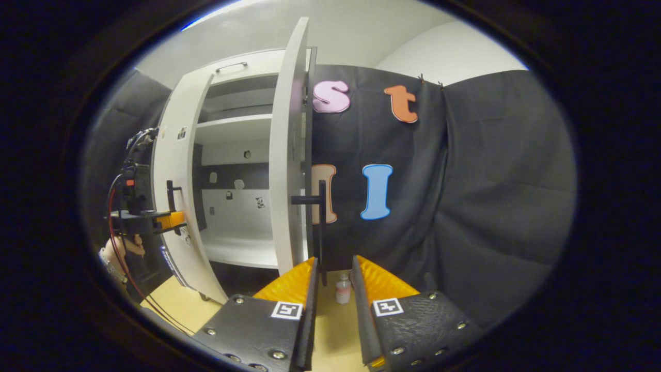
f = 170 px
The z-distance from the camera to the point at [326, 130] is 0.742 m.
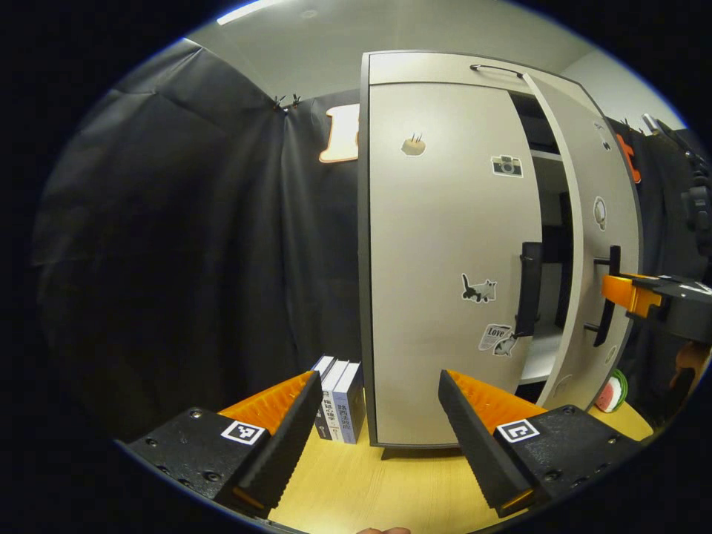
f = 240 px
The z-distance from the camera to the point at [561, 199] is 0.426 m.
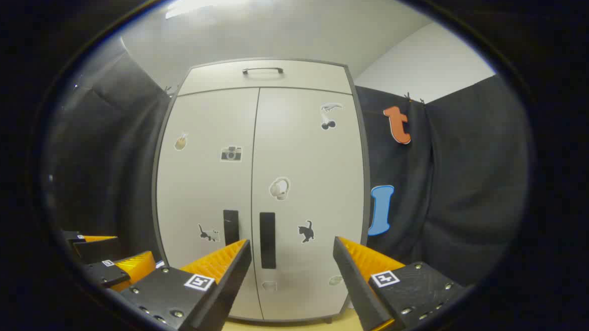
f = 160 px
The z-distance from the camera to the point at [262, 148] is 0.353 m.
